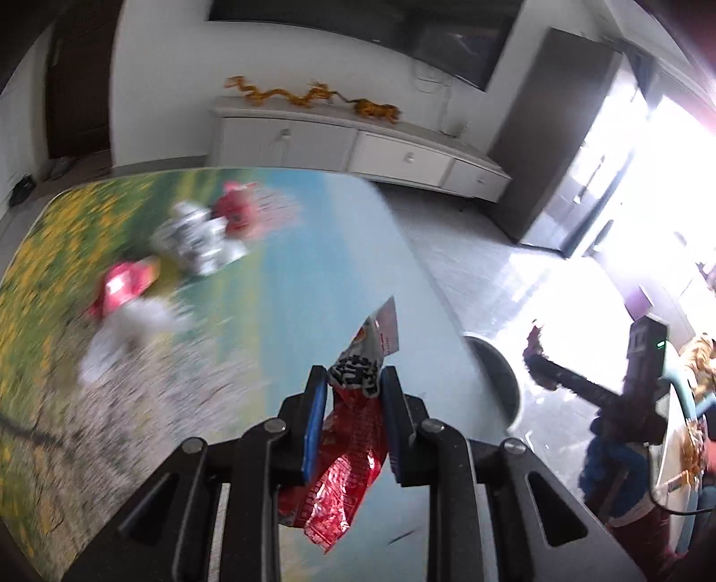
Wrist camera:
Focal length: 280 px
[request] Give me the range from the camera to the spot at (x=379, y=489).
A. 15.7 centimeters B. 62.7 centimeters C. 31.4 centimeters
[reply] A. 15.7 centimeters
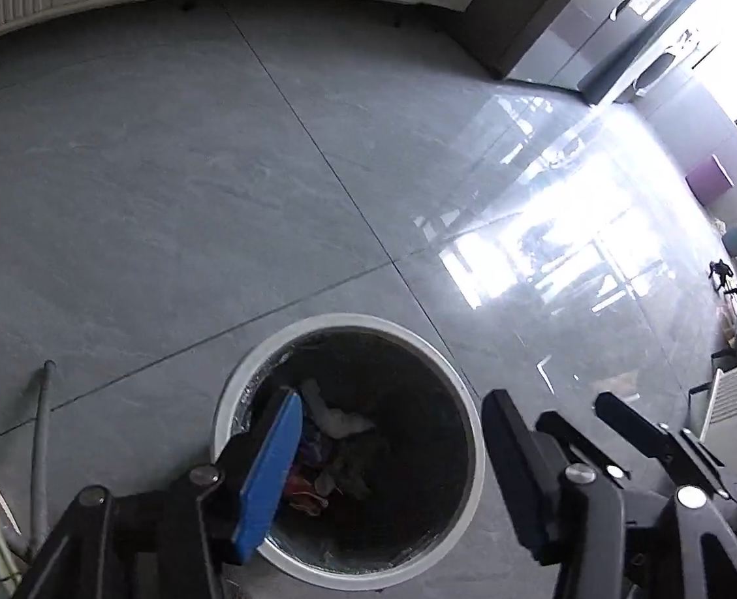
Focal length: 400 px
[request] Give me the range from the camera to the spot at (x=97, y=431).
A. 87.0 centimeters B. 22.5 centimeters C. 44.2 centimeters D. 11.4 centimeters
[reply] C. 44.2 centimeters
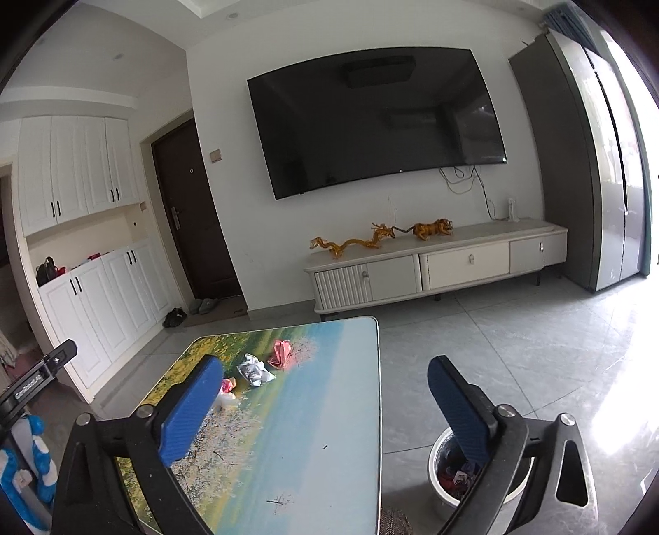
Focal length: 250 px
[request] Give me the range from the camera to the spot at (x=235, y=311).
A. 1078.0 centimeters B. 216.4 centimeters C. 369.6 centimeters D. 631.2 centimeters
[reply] B. 216.4 centimeters
